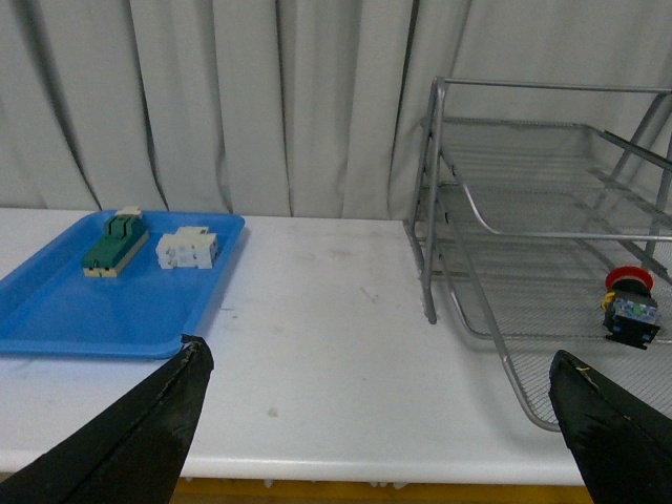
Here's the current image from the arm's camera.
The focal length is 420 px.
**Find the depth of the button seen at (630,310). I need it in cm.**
34.3 centimetres.

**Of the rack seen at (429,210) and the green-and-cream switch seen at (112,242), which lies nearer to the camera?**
The rack is closer to the camera.

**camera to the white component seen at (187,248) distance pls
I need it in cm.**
It's roughly 58.9 centimetres from the lens.

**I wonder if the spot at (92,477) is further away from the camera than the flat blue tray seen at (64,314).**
No.

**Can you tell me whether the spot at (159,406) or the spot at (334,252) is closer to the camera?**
The spot at (159,406) is nearer.

